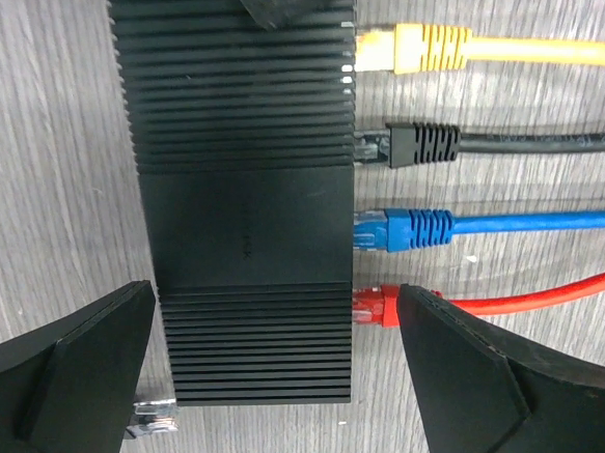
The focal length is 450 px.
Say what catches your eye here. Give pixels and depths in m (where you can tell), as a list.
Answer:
- black ribbed switch [247,192]: 0.135 m
- loose clear connector [153,413]

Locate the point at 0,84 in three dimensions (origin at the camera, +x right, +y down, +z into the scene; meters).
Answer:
(-0.101, -0.048, 0.145)

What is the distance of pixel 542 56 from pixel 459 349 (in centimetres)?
9.0

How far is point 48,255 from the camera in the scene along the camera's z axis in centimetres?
16.9

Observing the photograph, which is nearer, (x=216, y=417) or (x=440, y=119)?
(x=440, y=119)

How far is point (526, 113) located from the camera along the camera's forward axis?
0.155 m

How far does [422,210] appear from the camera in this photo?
0.154m

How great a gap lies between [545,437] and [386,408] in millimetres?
143

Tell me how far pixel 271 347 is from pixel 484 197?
0.307 ft

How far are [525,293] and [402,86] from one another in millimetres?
97

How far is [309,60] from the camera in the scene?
0.121 meters

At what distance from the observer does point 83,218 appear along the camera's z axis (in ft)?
0.537

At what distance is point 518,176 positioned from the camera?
163 millimetres

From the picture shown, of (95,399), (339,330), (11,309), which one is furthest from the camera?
(11,309)

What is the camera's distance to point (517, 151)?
0.144 meters

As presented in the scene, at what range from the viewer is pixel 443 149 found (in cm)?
14.2

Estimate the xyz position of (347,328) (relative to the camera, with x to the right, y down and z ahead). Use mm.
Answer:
(15, 35, 152)

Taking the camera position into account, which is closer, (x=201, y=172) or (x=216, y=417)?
(x=201, y=172)
